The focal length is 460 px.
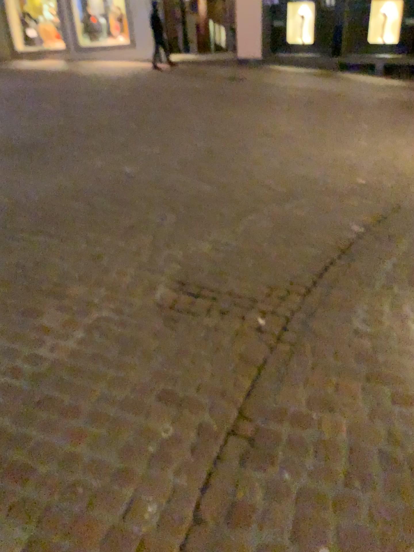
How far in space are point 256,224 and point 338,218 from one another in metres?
0.73

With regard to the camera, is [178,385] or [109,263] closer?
[178,385]

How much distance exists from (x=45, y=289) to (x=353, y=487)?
5.94ft

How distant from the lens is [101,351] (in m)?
2.03

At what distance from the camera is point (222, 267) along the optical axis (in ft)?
9.32

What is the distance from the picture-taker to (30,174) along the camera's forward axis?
4496mm

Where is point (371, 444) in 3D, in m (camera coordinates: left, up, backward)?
(-0.55, -0.58, -1.54)

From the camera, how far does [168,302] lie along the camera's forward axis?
96.3 inches

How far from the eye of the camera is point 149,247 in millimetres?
3057

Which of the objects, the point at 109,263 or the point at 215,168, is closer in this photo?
the point at 109,263

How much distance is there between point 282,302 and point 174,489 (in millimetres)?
1289

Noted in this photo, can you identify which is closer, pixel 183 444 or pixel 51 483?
pixel 51 483

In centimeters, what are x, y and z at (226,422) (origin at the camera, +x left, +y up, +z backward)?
(-7, -55, -166)

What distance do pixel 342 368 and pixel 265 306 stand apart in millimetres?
612

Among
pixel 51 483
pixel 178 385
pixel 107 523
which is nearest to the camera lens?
pixel 107 523

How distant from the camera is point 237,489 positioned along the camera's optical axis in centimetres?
141

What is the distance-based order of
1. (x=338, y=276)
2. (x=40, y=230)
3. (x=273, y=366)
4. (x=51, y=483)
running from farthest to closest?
(x=40, y=230), (x=338, y=276), (x=273, y=366), (x=51, y=483)

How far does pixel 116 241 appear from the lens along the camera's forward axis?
10.3 feet

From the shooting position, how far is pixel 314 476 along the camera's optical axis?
1.44 m

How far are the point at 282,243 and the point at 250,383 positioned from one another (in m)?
1.54

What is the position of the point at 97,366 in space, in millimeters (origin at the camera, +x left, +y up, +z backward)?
(455, -403, -1927)

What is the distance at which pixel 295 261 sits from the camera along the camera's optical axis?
2.97 metres

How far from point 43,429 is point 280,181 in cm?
353
